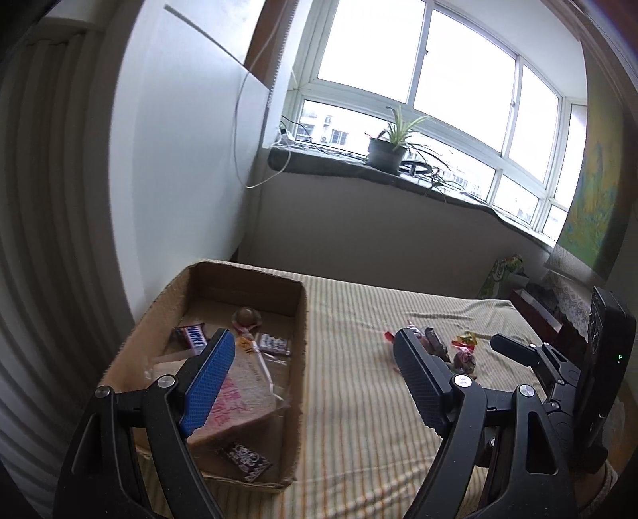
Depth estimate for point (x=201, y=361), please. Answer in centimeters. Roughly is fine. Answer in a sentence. Point (x=201, y=361) is at a depth of 8 cm.
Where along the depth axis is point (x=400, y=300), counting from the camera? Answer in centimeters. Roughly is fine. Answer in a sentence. Point (x=400, y=300) lies at roughly 46 cm from the camera.
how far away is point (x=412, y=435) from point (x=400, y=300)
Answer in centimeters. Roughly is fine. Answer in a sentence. Between point (x=400, y=300) and point (x=412, y=435), the distance is 28 cm.
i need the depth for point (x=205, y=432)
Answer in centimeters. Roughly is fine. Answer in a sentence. Measured from the camera, point (x=205, y=432) is 15 cm away.
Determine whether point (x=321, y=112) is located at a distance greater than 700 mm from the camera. yes
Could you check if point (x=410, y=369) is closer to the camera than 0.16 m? yes
